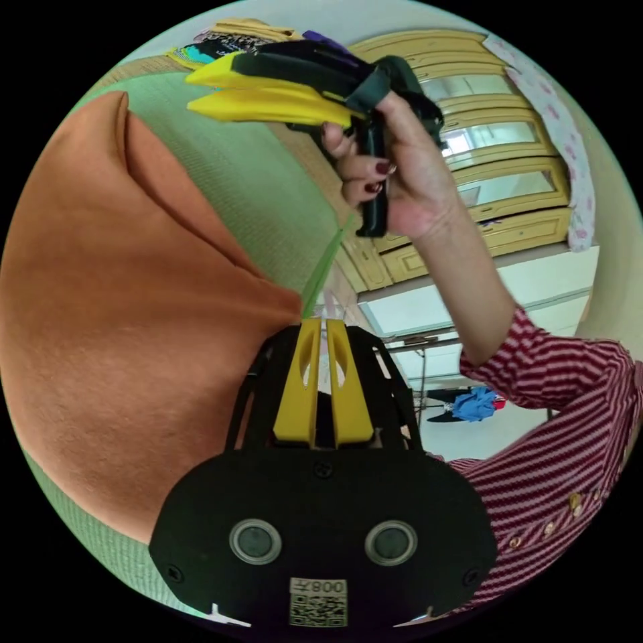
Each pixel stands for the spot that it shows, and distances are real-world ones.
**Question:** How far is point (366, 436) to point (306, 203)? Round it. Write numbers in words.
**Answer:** Forty-three centimetres

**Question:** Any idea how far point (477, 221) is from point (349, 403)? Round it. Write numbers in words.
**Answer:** One hundred forty-five centimetres

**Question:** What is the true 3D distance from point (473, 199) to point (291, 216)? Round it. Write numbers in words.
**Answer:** One hundred thirty-one centimetres

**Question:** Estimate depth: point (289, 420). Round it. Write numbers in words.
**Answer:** Seven centimetres

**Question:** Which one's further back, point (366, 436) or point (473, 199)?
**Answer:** Point (473, 199)

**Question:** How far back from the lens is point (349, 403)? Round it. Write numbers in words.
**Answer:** Seven centimetres

